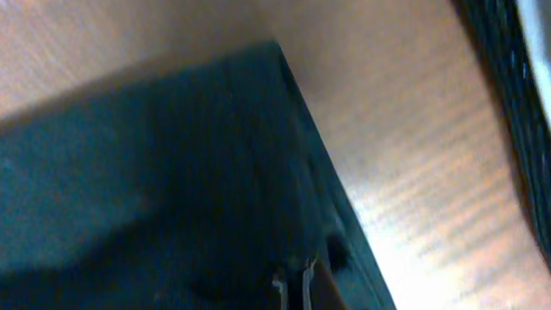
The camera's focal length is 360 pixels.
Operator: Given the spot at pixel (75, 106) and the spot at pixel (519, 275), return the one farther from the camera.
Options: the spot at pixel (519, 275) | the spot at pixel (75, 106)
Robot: the spot at pixel (519, 275)
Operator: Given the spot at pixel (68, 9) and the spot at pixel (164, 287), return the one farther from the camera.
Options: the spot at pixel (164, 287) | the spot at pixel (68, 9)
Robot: the spot at pixel (164, 287)
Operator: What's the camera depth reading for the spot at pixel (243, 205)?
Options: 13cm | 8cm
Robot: 13cm
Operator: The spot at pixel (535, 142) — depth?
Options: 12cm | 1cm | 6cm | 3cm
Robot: 12cm
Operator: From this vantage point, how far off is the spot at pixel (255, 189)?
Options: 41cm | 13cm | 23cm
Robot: 13cm
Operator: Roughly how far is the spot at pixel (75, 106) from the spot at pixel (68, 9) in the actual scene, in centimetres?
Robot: 3cm
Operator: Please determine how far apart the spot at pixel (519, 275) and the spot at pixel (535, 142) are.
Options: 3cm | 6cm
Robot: 6cm
